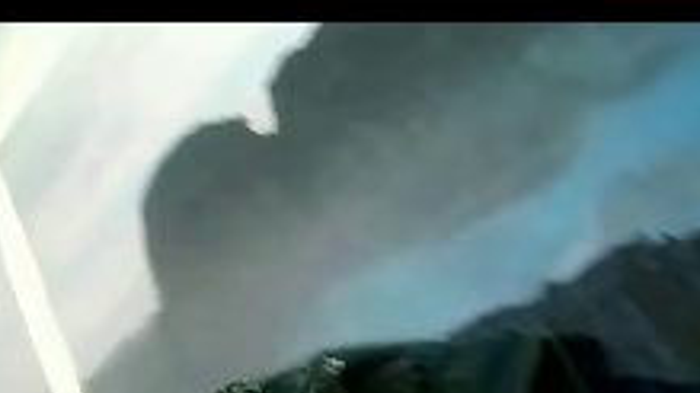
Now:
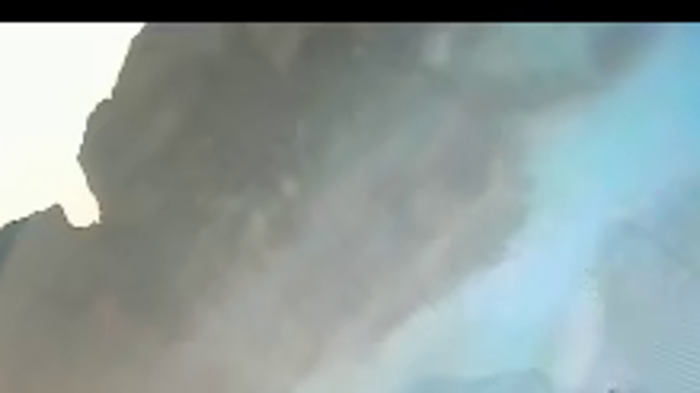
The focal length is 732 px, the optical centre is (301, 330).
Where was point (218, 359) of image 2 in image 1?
[302, 244]
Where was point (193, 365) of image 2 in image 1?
[283, 247]
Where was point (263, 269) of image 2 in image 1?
[342, 187]
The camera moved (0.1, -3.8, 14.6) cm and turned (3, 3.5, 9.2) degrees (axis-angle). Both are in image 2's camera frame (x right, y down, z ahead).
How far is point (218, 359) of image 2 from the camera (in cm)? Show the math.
Match in image 1: (302, 244)
Lens distortion: small
With the camera's turn undone = (302, 244) rotated by (-3, -3.5, -9.2) degrees = (247, 287)
Disparity in y = 287 − 359 = -72 px
Pixels from centre = 287 − 330 = -43 px
Depth = (focal length × move down − pixels from centre × move ahead) / disparity = (732 × (-3.8) − (-43) × 14.6) / (-72) = (-2781.6 − (-627.8)) / (-72) = -2153.8 / (-72) = 29.9 cm
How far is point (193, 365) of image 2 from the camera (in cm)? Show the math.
Match in image 1: (283, 247)
Lens distortion: small
With the camera's turn undone = (283, 247) rotated by (-3, -3.5, -9.2) degrees = (229, 293)
Disparity in y = 293 − 365 = -72 px
Pixels from centre = 293 − 330 = -37 px
Depth = (focal length × move down − pixels from centre × move ahead) / disparity = (732 × (-3.8) − (-37) × 14.6) / (-72) = (-2781.6 − (-540.2)) / (-72) = -2241.4 / (-72) = 31.1 cm
